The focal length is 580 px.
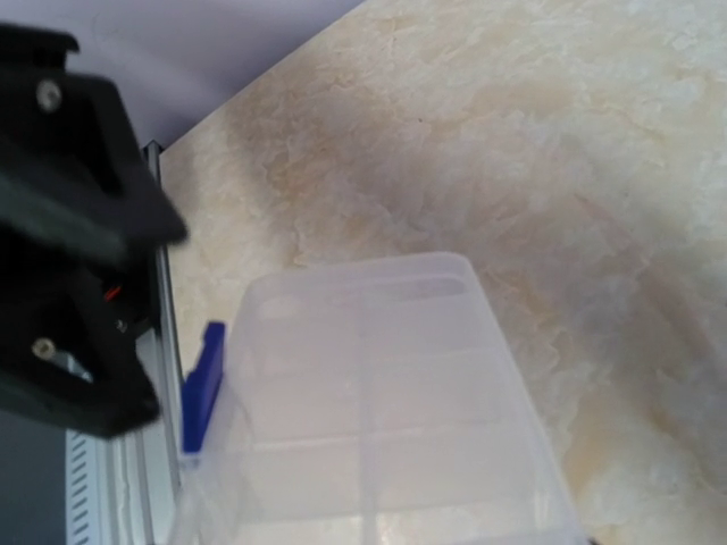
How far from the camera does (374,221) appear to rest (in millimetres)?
407

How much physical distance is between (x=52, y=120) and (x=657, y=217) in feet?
0.954

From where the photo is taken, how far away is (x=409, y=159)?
427mm

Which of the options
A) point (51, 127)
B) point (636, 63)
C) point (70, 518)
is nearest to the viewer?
point (51, 127)

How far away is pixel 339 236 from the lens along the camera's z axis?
41.7 centimetres

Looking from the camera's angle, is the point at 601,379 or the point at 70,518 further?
the point at 70,518

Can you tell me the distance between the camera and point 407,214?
0.396 metres

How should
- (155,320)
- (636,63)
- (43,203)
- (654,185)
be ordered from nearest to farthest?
1. (43,203)
2. (654,185)
3. (636,63)
4. (155,320)

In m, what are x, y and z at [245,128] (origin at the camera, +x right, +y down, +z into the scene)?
(-0.116, -0.150, 0.587)

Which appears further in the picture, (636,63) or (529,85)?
(529,85)

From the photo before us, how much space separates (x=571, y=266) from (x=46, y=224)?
273mm

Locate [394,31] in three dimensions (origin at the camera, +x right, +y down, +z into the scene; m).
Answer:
(0.036, -0.239, 0.548)

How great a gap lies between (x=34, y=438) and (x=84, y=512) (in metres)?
0.127

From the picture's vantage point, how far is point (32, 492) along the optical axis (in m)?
0.434

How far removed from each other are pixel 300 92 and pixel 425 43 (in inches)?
5.47

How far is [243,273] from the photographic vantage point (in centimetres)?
45.1

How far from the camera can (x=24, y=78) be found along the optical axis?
12.3 centimetres

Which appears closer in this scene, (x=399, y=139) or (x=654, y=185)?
(x=654, y=185)

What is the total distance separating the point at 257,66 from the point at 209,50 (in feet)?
0.199

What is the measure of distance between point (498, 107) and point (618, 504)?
28.6 centimetres

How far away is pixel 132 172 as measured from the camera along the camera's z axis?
0.371 feet

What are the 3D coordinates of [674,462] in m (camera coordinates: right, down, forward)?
(0.138, 0.083, 0.227)

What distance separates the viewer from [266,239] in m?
0.461
